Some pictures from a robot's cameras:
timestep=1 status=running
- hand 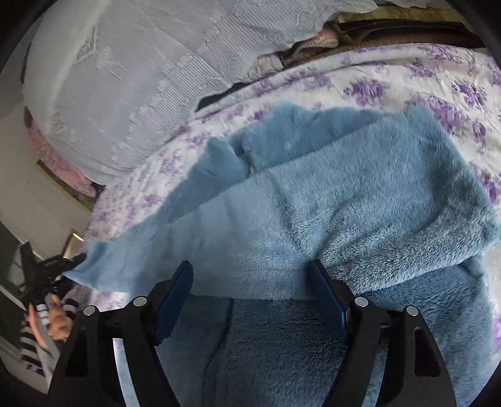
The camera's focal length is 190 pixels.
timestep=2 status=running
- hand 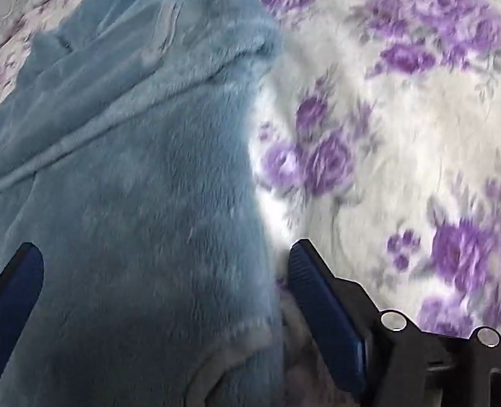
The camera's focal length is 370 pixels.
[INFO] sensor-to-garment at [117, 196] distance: 167 millimeters
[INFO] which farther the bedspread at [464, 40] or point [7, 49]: Point [7, 49]
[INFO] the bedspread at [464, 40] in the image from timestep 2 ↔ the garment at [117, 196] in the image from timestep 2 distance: 166 millimeters
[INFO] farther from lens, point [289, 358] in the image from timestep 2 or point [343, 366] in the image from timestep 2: Point [289, 358] in the image from timestep 2
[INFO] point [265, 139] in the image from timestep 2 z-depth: 156 millimeters
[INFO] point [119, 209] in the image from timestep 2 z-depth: 161 millimeters
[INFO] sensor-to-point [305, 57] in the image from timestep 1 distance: 347 millimeters
